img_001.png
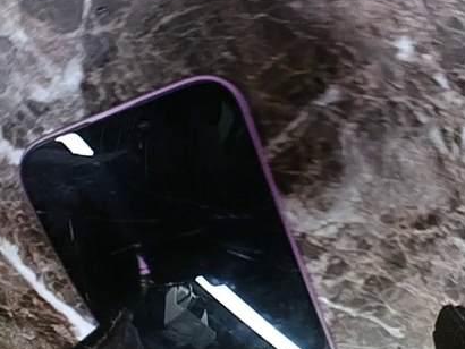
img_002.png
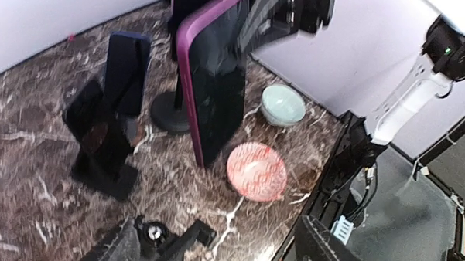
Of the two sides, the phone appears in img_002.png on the left.
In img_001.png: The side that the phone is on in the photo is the left.
